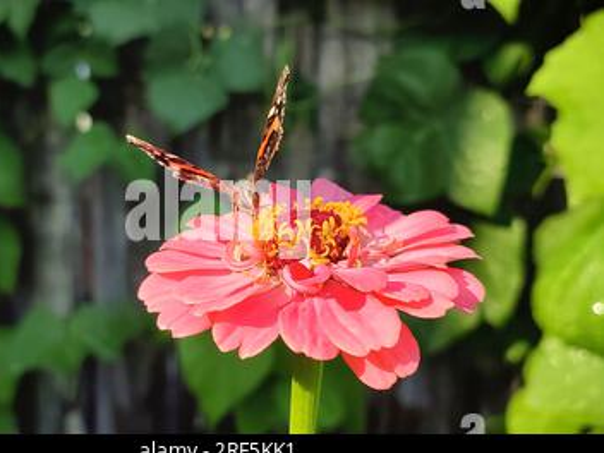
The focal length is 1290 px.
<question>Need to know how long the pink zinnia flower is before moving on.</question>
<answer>0.080 m.</answer>
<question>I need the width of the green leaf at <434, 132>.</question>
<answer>It's about 0.062 m across.</answer>
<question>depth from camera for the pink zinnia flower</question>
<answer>About 0.301 m.</answer>
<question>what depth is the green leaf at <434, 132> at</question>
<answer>Maybe 0.592 m.</answer>
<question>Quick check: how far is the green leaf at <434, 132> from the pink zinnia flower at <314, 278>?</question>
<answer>Roughly 0.306 m in a straight line.</answer>
